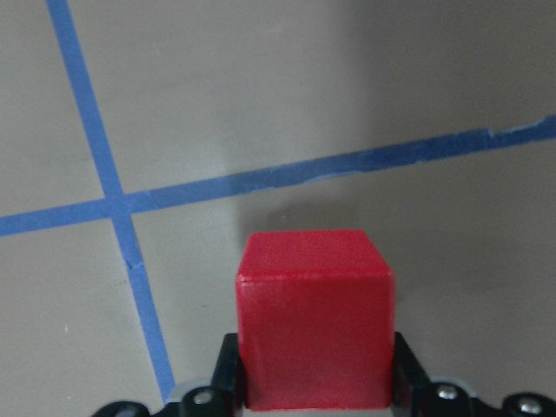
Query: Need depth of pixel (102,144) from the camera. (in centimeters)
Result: 19.5 cm
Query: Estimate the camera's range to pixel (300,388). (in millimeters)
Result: 130 mm
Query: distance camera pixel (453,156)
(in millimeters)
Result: 182 mm
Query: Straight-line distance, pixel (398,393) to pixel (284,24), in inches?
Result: 6.0 in
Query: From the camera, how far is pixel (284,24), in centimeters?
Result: 17.6 cm
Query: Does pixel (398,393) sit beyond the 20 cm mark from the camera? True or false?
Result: False
